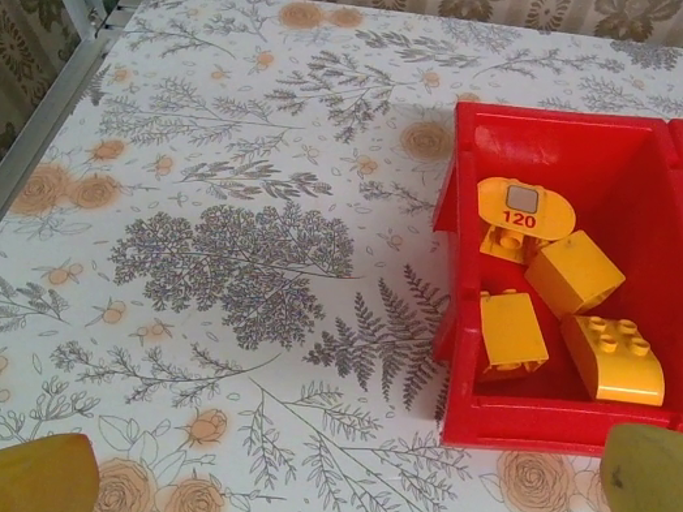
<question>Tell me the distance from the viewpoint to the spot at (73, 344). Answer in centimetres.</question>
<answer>29.4 cm.</answer>
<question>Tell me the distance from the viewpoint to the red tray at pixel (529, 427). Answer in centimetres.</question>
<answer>23.8 cm.</answer>
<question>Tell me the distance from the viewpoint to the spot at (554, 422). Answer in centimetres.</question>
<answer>23.7 cm.</answer>
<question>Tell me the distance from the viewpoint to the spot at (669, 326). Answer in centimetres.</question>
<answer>25.2 cm.</answer>
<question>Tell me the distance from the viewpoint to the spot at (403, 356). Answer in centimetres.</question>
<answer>29.4 cm.</answer>
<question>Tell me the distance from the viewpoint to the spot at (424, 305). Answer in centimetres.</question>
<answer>31.2 cm.</answer>
